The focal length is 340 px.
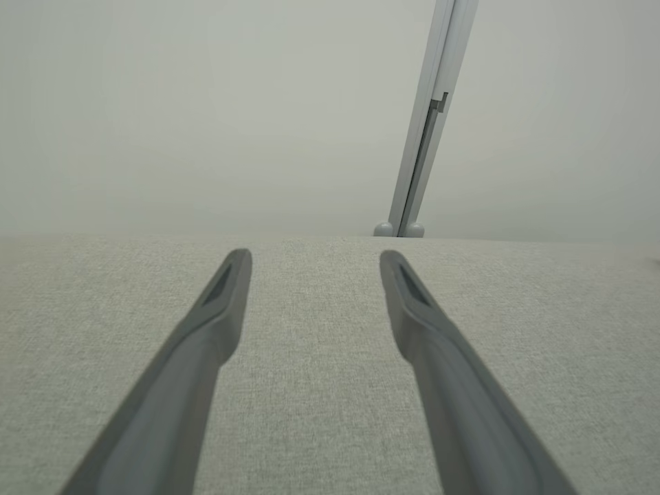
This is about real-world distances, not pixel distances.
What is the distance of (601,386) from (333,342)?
0.19 meters

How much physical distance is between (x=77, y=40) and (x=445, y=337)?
26.14 inches

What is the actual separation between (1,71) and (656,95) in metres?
1.16

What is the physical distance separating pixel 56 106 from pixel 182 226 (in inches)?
11.08

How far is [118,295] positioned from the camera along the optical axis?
267mm

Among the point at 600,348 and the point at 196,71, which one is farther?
the point at 196,71

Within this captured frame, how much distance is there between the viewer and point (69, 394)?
0.623ft

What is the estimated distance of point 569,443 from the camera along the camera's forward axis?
19.3cm

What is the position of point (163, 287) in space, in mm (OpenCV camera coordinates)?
(-141, 34, 282)

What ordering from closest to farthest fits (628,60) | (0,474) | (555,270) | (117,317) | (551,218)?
(0,474)
(117,317)
(555,270)
(628,60)
(551,218)

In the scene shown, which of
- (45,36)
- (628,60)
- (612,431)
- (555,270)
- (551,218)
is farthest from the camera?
(551,218)

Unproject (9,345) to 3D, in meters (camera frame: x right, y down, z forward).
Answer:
(-0.215, 0.066, 0.215)

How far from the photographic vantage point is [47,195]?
23.44 inches

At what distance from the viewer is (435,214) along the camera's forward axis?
2.355 feet

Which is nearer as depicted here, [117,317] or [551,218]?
[117,317]

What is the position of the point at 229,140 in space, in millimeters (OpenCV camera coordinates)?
(-178, -189, 582)

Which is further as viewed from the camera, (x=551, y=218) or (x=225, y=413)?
(x=551, y=218)

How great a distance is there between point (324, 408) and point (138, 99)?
1.858ft

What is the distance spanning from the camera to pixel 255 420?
0.19 m

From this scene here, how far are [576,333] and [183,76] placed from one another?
60.8 centimetres

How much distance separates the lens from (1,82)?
0.49 metres

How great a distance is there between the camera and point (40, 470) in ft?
0.51

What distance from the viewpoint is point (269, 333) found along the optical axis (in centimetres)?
24.3
